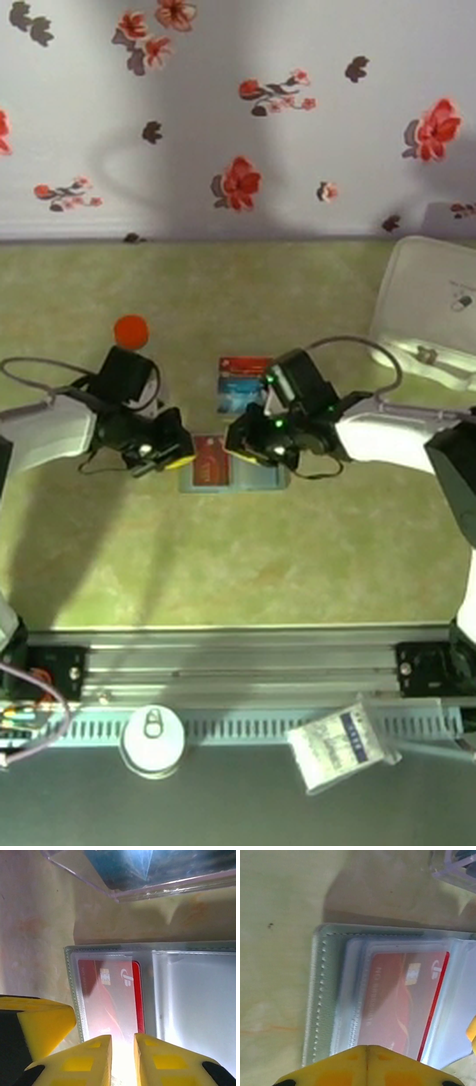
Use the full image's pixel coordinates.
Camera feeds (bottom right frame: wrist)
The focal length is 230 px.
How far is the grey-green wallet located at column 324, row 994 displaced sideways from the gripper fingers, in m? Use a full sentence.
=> With respect to the gripper tips, the lateral displacement of the grey-green wallet located at column 324, row 994 is 0.017 m to the left.
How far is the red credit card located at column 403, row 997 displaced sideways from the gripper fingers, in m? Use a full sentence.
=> With respect to the gripper tips, the lateral displacement of the red credit card located at column 403, row 997 is 0.017 m to the right.
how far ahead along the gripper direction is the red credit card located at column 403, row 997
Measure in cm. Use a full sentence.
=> In the gripper's forward direction, the gap from the tips to the red credit card located at column 403, row 997 measures 2.2 cm.
